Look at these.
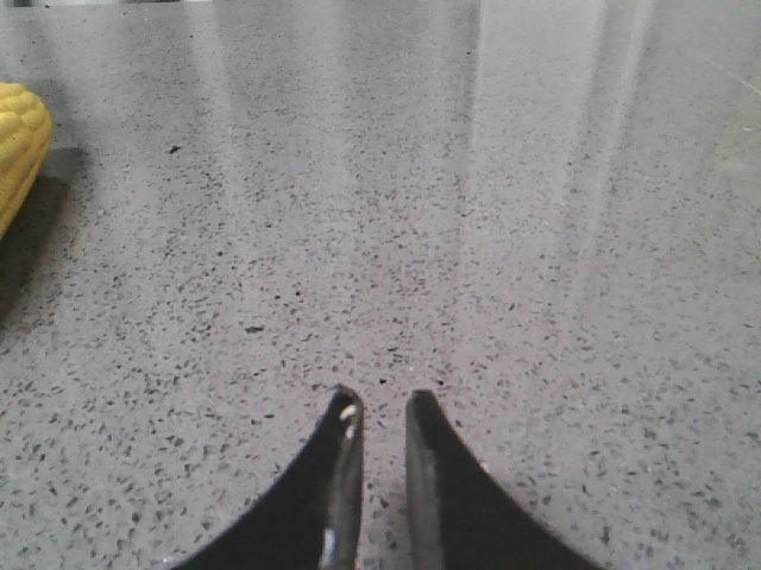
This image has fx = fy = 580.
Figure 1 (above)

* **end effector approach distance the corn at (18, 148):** 14.5 cm
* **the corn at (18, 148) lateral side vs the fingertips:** left
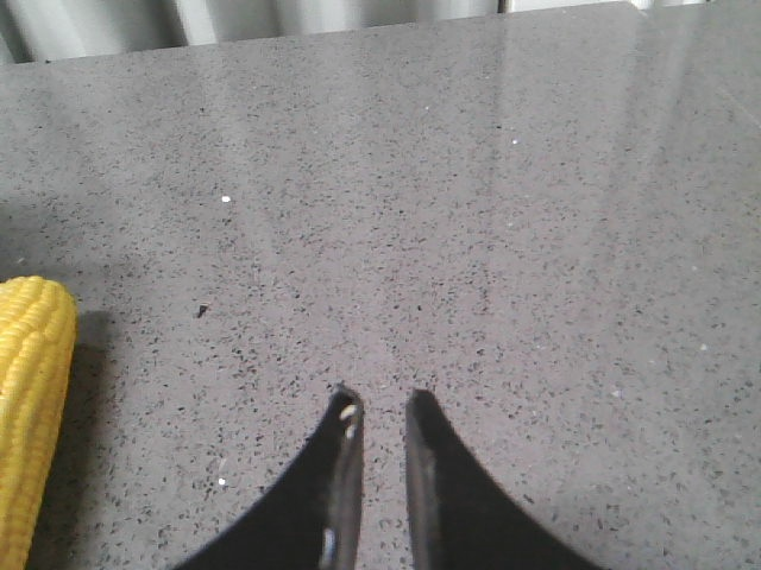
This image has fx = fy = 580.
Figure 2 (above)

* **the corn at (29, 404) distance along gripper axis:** 9.1 cm
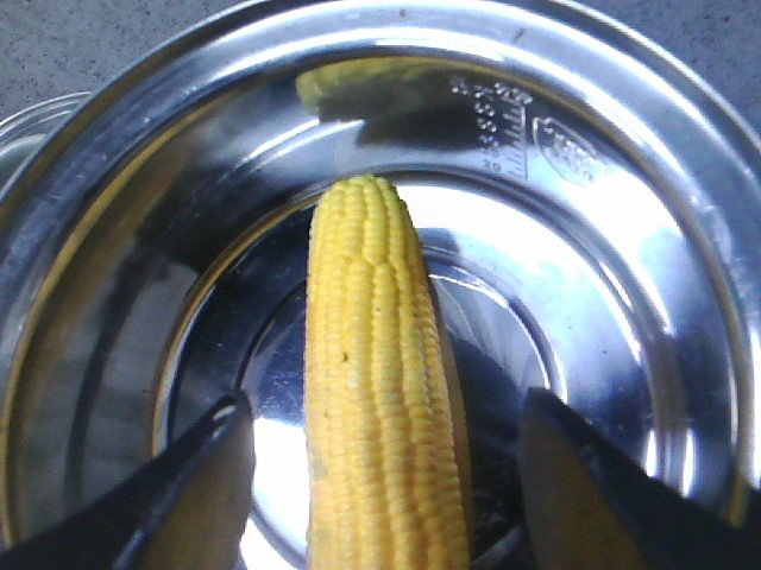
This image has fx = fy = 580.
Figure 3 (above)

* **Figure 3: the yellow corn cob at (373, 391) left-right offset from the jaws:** 0.3 cm left
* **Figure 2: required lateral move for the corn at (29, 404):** left
